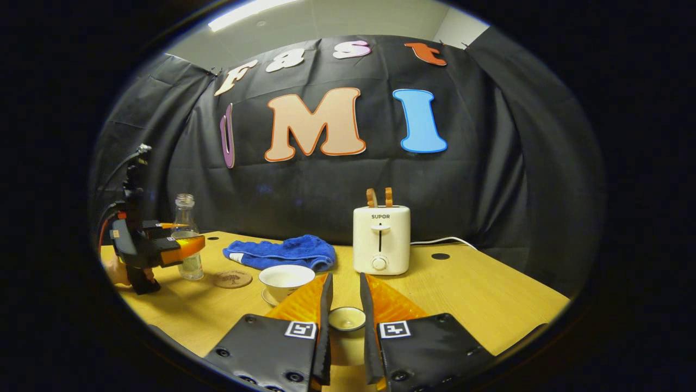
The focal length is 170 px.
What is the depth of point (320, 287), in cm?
11.2
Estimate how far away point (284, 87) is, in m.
0.59
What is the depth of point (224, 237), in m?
0.66
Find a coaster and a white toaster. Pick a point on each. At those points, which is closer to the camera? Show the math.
Coaster: at (230, 279), depth ≈ 27.7 cm
White toaster: at (383, 222), depth ≈ 34.3 cm
Comparison: 27.7 < 34.3
Closer: coaster
